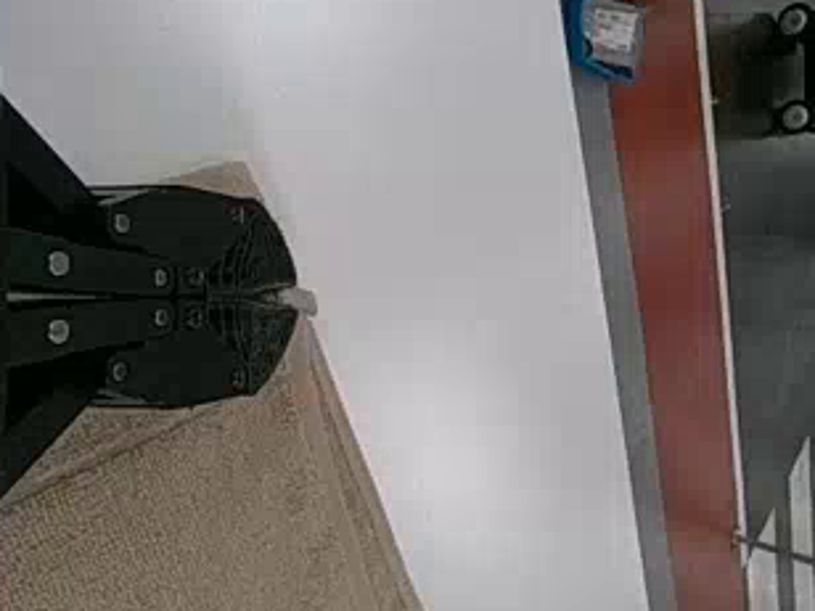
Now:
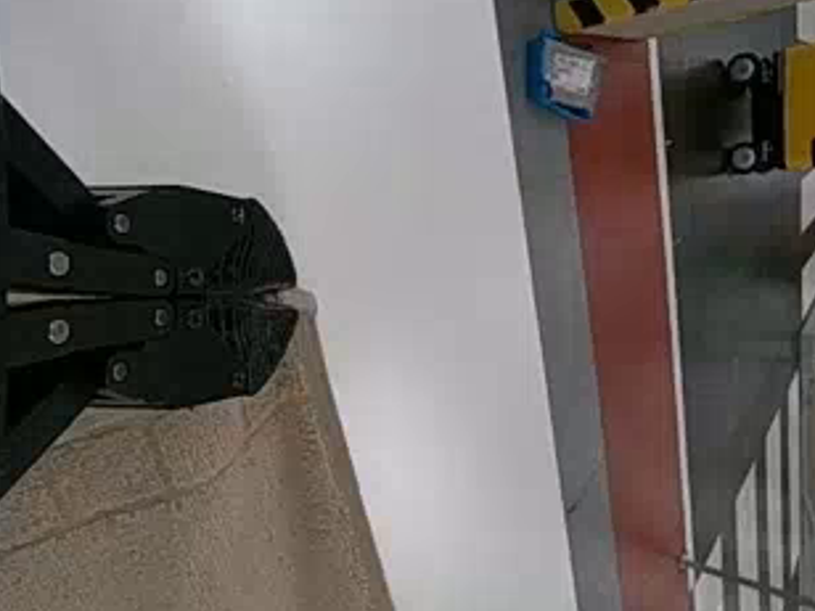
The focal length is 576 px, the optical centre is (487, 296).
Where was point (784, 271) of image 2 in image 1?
out of view
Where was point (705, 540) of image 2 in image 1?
[757, 516]
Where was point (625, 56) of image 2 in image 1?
[669, 10]
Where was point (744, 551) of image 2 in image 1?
[799, 527]
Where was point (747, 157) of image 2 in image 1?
[799, 116]
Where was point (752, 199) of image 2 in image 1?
[802, 164]
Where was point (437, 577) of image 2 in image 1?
[496, 563]
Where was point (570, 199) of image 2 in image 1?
[613, 164]
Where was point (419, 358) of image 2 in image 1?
[470, 313]
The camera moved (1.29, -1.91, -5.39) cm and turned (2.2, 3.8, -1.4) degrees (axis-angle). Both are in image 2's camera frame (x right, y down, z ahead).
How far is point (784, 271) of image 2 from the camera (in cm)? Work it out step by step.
In image 1: out of view, so can't triangulate
Estimated depth ~ 539.1 cm
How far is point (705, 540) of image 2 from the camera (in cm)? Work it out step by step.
In image 1: (757, 516)
Lens distortion: small
With the camera's turn undone = (757, 516) rotated by (-2.2, -3.8, 1.4) degrees = (710, 541)
Disparity in x = 710 - 705 = 5 px, too small to triangulate
Estimated depth ~ 364.8 cm
